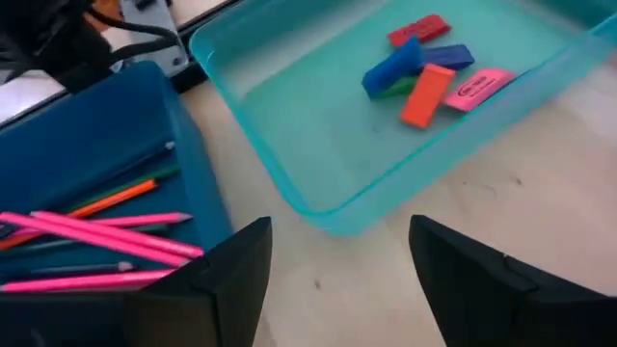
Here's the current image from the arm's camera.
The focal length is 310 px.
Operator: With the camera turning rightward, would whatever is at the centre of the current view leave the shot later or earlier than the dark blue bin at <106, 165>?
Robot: later
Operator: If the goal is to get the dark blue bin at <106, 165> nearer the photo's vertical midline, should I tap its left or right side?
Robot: left
